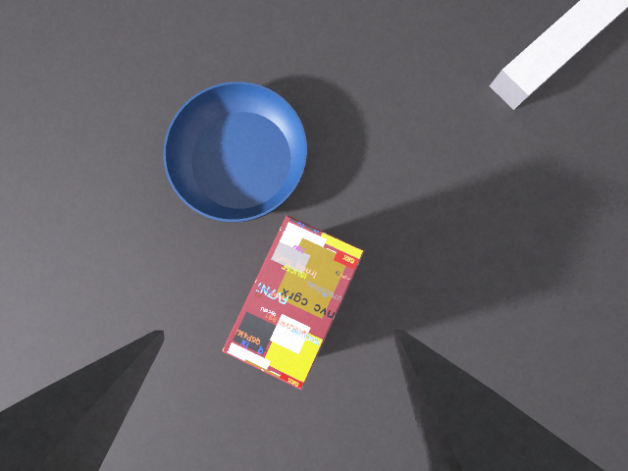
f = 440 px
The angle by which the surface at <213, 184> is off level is 0°.
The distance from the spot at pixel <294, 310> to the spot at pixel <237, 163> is 13.7 cm.
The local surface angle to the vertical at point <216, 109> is 43°.
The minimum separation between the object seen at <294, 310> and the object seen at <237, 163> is 2.1 cm.
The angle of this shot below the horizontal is 83°.
